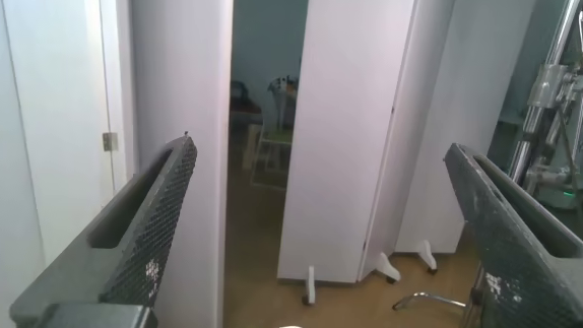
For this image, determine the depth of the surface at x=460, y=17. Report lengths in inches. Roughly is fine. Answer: 59 inches.
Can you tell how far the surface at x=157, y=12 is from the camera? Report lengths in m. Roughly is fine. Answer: 0.89 meters.
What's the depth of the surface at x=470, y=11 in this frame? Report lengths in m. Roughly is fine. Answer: 1.49 meters.
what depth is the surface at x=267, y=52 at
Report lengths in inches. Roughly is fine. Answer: 157 inches.
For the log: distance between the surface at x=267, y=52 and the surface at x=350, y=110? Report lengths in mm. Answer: 2941 millimeters.
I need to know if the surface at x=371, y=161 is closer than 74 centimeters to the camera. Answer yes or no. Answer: No.
